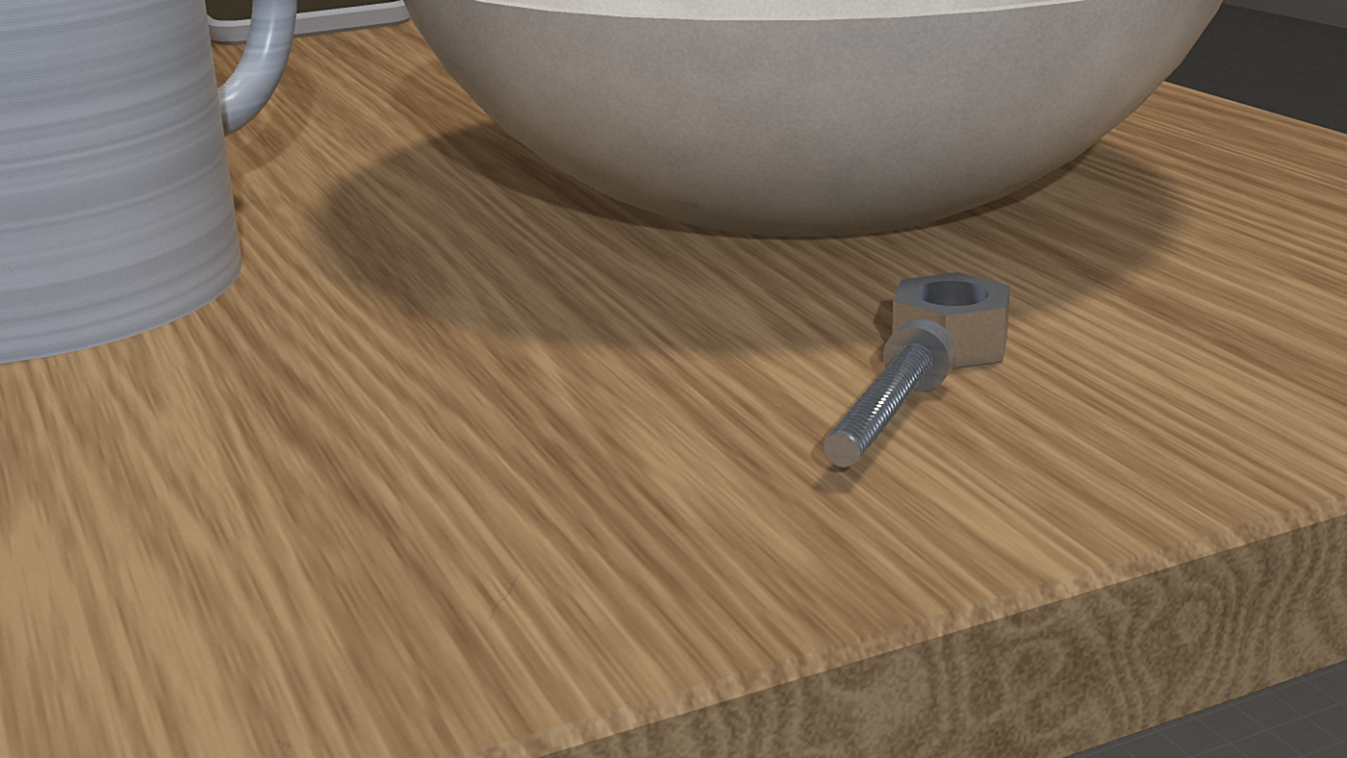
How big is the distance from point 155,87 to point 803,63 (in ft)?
0.390

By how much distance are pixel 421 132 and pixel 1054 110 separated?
0.193m

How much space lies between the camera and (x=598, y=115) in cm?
31.1

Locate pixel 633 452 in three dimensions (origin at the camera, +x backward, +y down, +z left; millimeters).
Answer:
(-258, 12, 6)

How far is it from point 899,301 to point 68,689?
0.150m

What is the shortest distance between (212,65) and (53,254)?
0.054 metres

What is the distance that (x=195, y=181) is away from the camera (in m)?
0.317

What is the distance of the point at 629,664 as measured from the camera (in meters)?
0.203

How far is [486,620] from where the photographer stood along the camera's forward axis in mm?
213

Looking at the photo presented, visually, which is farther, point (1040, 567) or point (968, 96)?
point (968, 96)

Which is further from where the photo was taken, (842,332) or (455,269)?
(455,269)

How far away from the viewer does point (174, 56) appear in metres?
0.307

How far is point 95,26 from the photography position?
11.40 inches

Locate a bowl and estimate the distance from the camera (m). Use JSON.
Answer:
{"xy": [809, 97], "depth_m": 0.293}

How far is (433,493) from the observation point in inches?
9.71

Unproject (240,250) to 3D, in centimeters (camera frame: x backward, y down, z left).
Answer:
(-34.5, -2.7, 9.1)

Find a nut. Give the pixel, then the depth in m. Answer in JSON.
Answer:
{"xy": [959, 313], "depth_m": 0.280}

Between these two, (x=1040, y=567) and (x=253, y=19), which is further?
(x=253, y=19)

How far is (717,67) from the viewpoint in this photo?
291 millimetres
